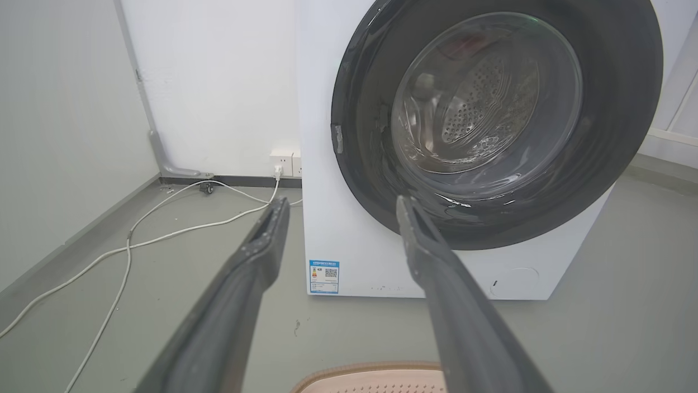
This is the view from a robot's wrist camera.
Please determine how far apart the point at (94, 84) and the wall socket located at (281, 159) are. Give it in meters.
Answer: 0.646 metres
If I'm looking through this camera, how far away is the wall socket located at (281, 159) (meters)?
Answer: 1.151 metres
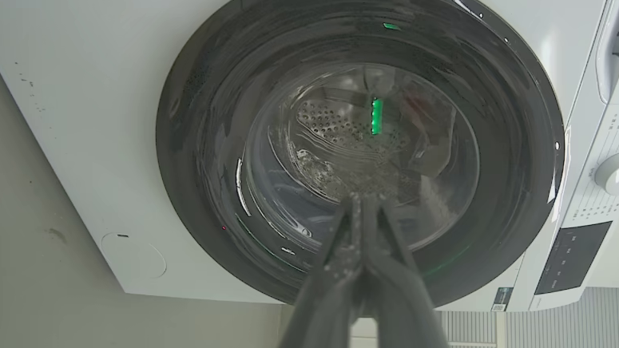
Please determine how far apart the point at (229, 23) and the point at (156, 201) are. Give it in meters.
Answer: 0.315 metres
If I'm looking through this camera, how far away is the point at (87, 271) (meters)?
Answer: 0.716 metres
